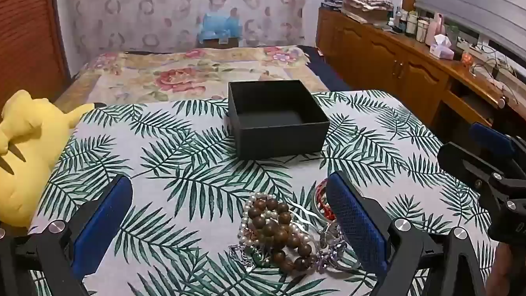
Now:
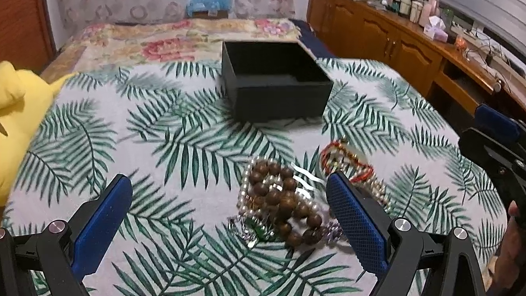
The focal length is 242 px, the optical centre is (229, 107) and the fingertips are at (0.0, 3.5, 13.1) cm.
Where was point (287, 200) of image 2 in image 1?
[280, 233]
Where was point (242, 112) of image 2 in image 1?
[245, 151]
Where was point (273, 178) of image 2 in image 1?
[270, 212]
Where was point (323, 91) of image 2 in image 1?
[321, 129]
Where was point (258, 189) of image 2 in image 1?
[257, 222]
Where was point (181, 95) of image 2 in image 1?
[190, 134]
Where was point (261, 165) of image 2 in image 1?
[260, 200]
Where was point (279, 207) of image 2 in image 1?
[274, 238]
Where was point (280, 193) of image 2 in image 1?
[275, 226]
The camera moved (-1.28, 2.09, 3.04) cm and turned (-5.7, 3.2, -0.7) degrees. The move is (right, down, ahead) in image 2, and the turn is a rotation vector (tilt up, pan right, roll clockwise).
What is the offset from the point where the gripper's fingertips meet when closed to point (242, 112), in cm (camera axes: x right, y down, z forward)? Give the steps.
In image 1: (245, 151)
Lens distortion: small
Corrected for the turn = (245, 151) rotated by (5.7, -3.2, 0.7) degrees = (231, 127)
Disparity in y = 127 − 112 = 15 px
Pixels from centre = 127 − 107 = 20 px
Depth = (focal length × move down − pixels from centre × move ahead) / disparity = (242 × 2.09 − 20 × 3.04) / 15 = (505.78 − 60.8) / 15 = 444.98 / 15 = 29.7 cm
Right of the camera = (x − centre x) × depth / focal length = (242 − 229) × 29.7 / 242 = 1.6 cm
Down from the camera = (y − centre y) × depth / focal length = (112 − 107) × 29.7 / 242 = 0.6 cm
From the fingertips = (right, down, depth) − fingertips = (1.6, 0.6, 29.7) − (0.0, 3.5, 13.1) = (1.6, -2.9, 16.6) cm
Between the fingers? no
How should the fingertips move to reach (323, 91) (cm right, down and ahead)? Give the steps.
In image 1: (321, 129)
Lens distortion: small
Corrected for the turn = (321, 129) rotated by (5.7, -3.2, 0.7) degrees = (305, 106)
Disparity in x = 305 − 323 = -18 px
Pixels from centre = 305 − 229 = 76 px
Depth = (focal length × move right − pixels from centre × move ahead) / disparity = (242 × (-1.28) − 76 × 3.04) / (-18) = (-309.76 − 231.04) / (-18) = -540.8 / (-18) = 30.0 cm
Right of the camera ≈ 12.3 cm
Down from the camera ≈ -2.1 cm
From the fingertips = (right, down, depth) − fingertips = (12.3, -2.1, 30.0) − (0.0, 3.5, 13.1) = (12.3, -5.6, 16.9) cm
Between the fingers? no
